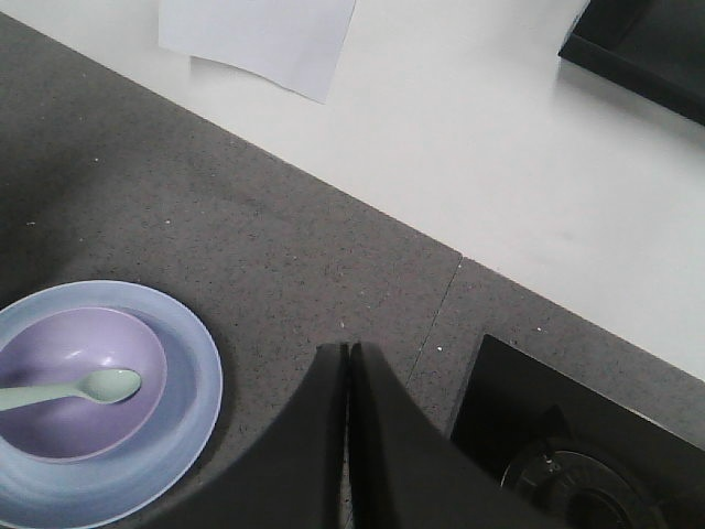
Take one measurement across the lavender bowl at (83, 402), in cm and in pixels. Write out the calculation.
Physical size ≈ 13.2 cm
Edges: (83, 308), (83, 459)
Size in the image = 459 − 308 = 151 px
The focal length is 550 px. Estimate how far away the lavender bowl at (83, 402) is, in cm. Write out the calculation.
Depth = focal length × physical size ÷ size in the image = 550 × 13.2 ÷ 151 = 48.1 cm
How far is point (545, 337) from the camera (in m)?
0.67
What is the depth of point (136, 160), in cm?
68.9
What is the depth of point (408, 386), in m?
0.57
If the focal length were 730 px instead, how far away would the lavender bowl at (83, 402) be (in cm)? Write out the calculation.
Depth = focal length × physical size ÷ size in the image = 730 × 13.2 ÷ 151 = 63.8 cm
